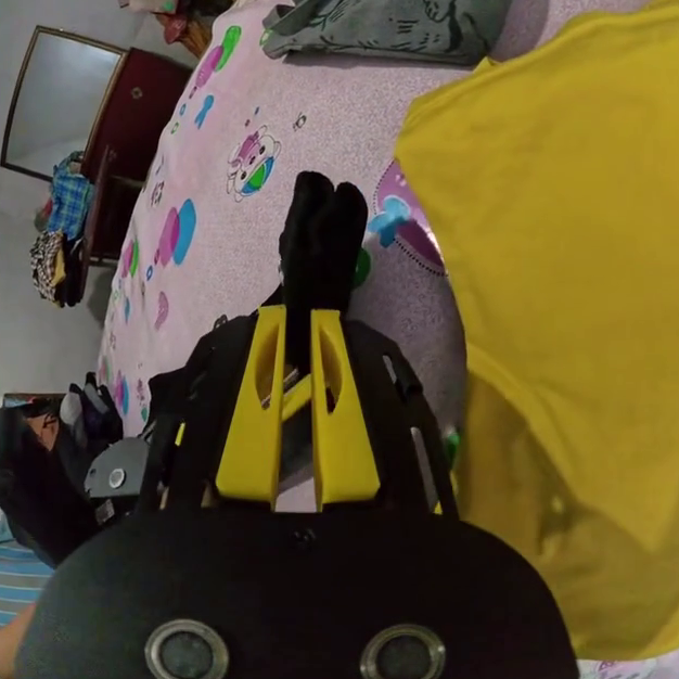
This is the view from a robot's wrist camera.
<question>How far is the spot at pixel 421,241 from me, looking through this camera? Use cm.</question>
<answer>about 26.3 cm</answer>
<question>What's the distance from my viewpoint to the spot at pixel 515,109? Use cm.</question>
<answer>about 12.0 cm</answer>
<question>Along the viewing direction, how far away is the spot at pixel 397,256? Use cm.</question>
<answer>about 27.8 cm</answer>
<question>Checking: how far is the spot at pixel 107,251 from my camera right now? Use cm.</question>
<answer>about 230.2 cm</answer>
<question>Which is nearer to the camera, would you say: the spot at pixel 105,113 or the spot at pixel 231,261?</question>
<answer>the spot at pixel 231,261</answer>
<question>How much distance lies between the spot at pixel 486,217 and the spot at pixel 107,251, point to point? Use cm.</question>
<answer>about 323.5 cm</answer>
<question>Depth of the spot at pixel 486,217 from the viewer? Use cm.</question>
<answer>about 15.5 cm</answer>
